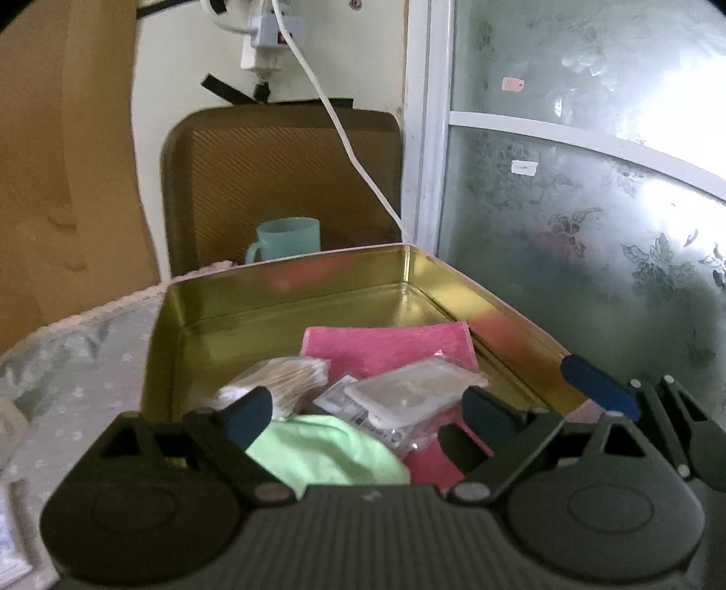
Query: Before I pick it up, is the teal mug at x=286, y=238 wider than 20 centimetres?
(a) No
(b) Yes
Result: a
Query: I need to know which is nearer the camera, the pale patterned table at x=82, y=363 or the green cloth at x=327, y=449.
(a) the pale patterned table
(b) the green cloth
Result: b
Query: Camera distance of the open tin box at x=291, y=291?
(a) 38.7 centimetres
(b) 68.4 centimetres
Result: a
Query: Give the depth of the pink cloth at x=390, y=341 relative to the camera.
(a) 17.3 centimetres
(b) 33.8 centimetres
(c) 65.8 centimetres
(d) 128.2 centimetres
Result: b
Query: Could you estimate how far the teal mug at x=286, y=238 is from the camera?
(a) 38.0 centimetres
(b) 24.6 centimetres
Result: a
